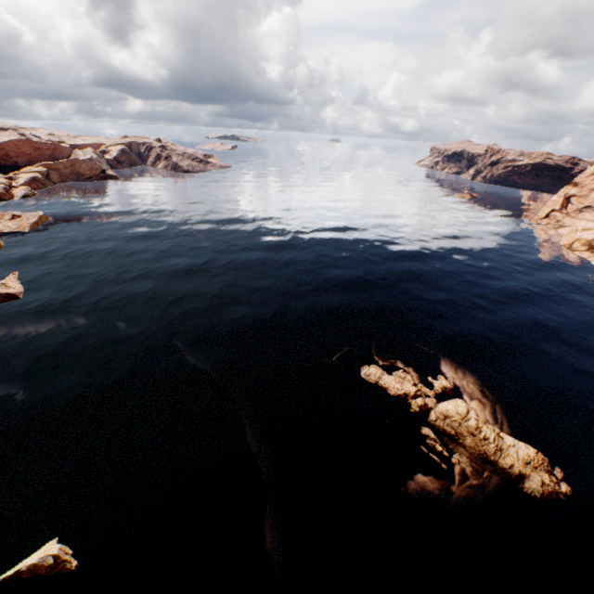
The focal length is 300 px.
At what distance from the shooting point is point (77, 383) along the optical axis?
28719 millimetres

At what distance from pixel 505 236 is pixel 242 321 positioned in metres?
72.4

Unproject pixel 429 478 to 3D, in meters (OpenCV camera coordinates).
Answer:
(10.19, 13.98, 22.89)

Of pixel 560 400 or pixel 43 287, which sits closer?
pixel 560 400

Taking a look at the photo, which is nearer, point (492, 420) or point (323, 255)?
point (492, 420)

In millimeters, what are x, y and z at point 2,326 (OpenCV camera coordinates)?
(-35099, 3482, 35375)

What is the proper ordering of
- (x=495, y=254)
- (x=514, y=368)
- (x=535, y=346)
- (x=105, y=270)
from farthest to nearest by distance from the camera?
(x=495, y=254)
(x=105, y=270)
(x=535, y=346)
(x=514, y=368)

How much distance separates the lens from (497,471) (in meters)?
23.5

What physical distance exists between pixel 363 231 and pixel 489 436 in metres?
55.4

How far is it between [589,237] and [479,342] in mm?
54101

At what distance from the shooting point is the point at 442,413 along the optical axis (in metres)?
26.5

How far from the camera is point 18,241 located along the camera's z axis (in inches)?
2217

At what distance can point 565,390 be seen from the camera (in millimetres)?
31406

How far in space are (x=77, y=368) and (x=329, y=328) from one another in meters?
28.0

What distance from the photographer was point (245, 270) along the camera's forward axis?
5119 cm

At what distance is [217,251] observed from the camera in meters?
57.6

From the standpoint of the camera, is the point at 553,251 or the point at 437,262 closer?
the point at 437,262

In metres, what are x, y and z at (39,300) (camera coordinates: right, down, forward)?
(-34.90, 0.44, 40.25)

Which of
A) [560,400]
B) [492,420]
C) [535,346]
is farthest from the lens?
[535,346]

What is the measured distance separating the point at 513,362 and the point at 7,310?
62713 millimetres

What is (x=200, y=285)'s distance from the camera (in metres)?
46.1

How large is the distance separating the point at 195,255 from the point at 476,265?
54124 mm

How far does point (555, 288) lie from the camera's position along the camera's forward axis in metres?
51.7
